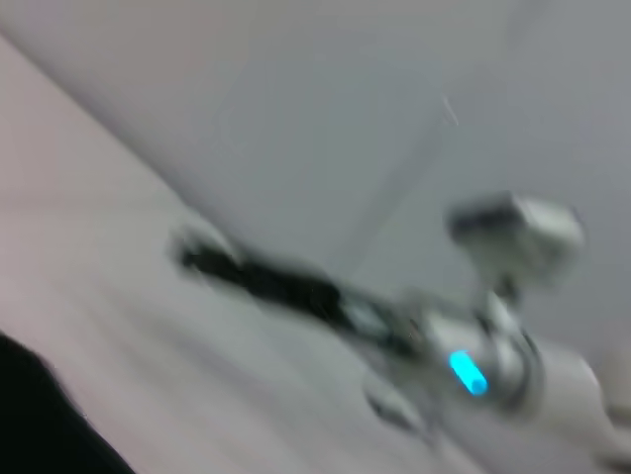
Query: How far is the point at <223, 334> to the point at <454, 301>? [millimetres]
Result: 280
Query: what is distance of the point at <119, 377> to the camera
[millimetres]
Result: 376
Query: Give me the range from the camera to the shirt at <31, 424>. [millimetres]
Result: 297
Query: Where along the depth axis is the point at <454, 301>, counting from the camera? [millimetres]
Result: 674
